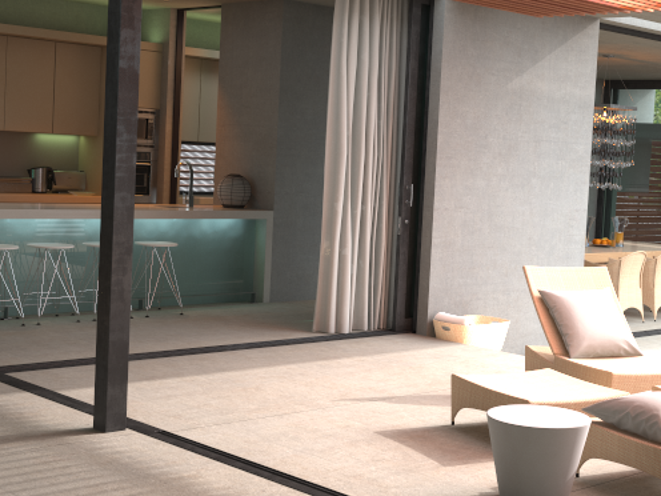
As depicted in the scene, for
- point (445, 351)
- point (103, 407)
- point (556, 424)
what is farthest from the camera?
point (445, 351)

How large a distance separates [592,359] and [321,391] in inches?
69.9

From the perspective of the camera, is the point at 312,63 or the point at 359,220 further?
the point at 312,63

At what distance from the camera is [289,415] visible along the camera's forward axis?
689 cm

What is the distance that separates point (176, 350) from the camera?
8.77 m

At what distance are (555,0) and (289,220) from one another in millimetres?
3925

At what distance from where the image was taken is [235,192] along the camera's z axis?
11623 mm

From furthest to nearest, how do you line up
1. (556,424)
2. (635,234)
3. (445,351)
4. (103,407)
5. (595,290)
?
(635,234) > (445,351) > (595,290) > (103,407) > (556,424)

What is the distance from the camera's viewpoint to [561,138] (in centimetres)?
1105

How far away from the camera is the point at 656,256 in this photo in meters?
14.8

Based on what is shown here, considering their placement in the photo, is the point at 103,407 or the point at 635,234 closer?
the point at 103,407

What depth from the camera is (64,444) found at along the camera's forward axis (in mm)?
5982

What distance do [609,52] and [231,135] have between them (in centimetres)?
534

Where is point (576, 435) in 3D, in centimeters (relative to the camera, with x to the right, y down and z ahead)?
(108, 83, 512)

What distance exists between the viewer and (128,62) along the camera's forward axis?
6.12 m

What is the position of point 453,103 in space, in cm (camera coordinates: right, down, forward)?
(106, -124, 1002)

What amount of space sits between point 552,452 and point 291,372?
3.34 meters

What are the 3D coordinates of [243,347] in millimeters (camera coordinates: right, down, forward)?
(-652, 751, 9031)

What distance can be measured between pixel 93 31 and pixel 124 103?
7.37 metres

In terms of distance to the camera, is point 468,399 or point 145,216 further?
point 145,216

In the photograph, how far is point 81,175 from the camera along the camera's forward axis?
1302 centimetres

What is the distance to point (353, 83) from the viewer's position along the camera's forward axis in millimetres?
9786

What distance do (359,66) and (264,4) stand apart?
86.7 inches
